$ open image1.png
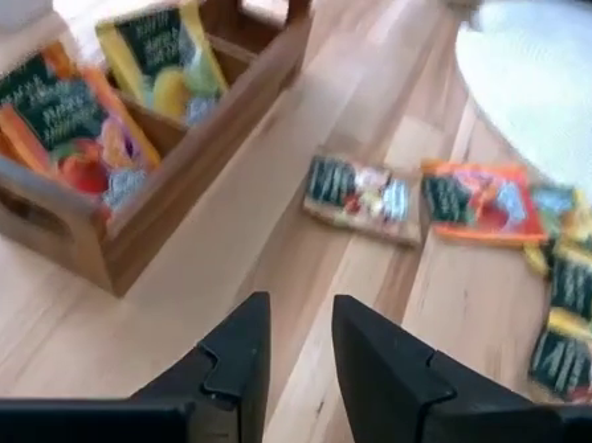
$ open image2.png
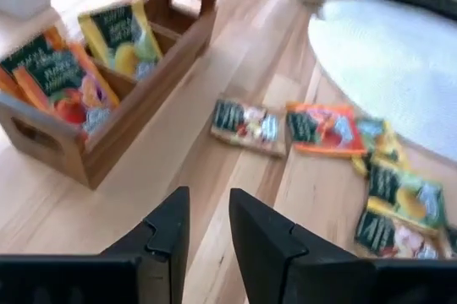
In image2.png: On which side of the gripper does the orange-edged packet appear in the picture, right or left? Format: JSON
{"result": "right"}
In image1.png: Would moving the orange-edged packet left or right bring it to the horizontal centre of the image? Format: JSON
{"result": "left"}
